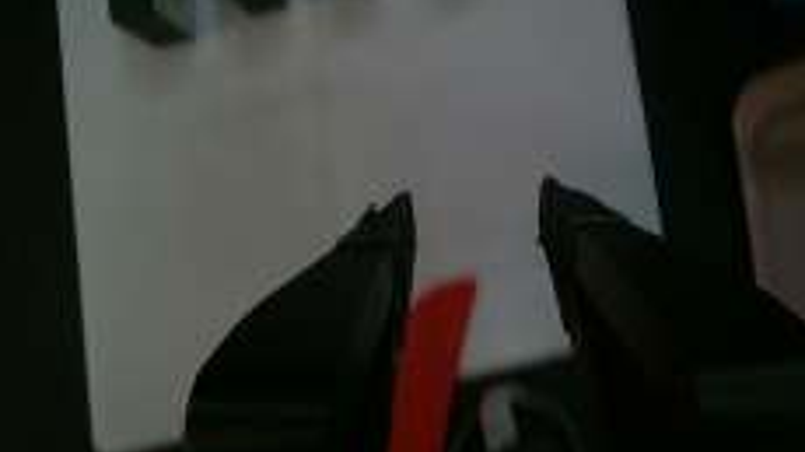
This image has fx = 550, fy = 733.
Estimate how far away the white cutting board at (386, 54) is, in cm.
26.1
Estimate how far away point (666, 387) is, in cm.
8.1
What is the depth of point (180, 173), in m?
0.254
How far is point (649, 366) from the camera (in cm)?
8.6
